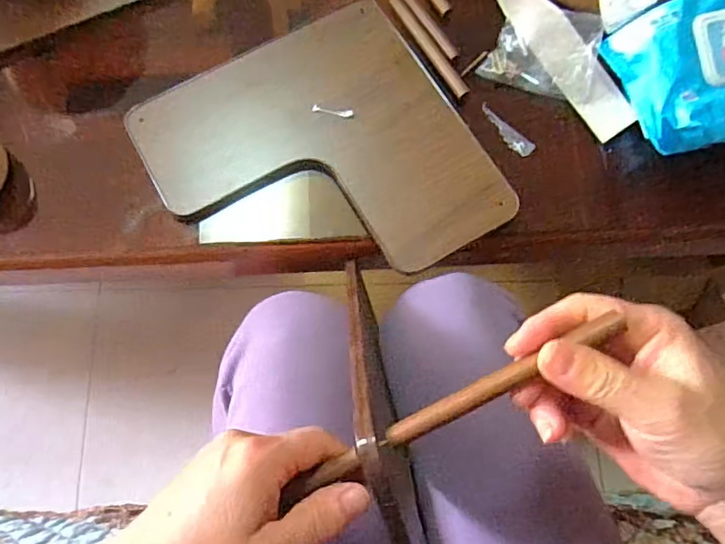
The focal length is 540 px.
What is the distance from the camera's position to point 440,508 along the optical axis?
40.4 cm

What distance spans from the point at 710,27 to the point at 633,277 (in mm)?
337

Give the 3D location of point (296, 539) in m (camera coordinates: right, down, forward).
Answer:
(-0.031, 0.123, 0.242)

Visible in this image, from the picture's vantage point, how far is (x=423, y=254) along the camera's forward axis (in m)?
0.46

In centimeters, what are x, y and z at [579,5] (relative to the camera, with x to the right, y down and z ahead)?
(20.0, -24.6, 51.7)

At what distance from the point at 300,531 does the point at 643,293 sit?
2.066 ft

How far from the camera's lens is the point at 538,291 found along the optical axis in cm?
69.5

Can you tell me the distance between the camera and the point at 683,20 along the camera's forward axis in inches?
18.14

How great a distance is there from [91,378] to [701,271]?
2.990ft

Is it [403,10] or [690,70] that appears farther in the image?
[403,10]

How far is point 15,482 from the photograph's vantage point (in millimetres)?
813

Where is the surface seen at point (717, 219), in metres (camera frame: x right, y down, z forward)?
(0.418, -0.061, 0.660)

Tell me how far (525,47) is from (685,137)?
15.3 centimetres

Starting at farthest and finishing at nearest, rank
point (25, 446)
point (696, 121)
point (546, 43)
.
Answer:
point (25, 446), point (546, 43), point (696, 121)

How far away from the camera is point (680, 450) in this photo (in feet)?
0.76

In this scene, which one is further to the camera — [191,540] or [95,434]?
[95,434]

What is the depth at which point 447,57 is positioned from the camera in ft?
1.66

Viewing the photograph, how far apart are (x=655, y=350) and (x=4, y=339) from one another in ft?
3.23

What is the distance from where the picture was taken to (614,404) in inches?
9.27

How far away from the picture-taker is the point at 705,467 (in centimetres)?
23.3

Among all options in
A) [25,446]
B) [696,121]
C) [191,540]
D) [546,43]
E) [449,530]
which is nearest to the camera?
[191,540]

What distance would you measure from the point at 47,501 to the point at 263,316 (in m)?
0.65

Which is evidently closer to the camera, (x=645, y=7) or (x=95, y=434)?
(x=645, y=7)
